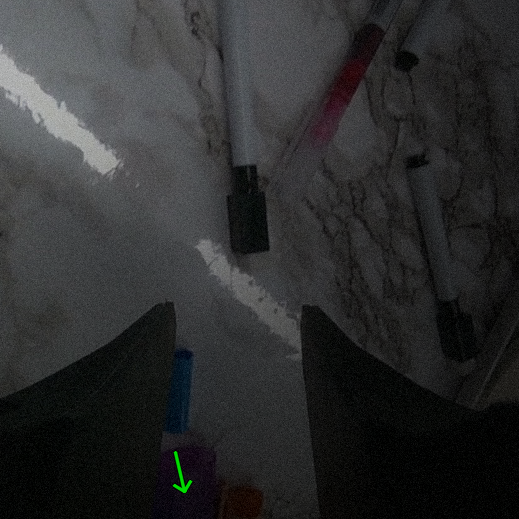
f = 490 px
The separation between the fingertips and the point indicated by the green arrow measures 0.084 m.
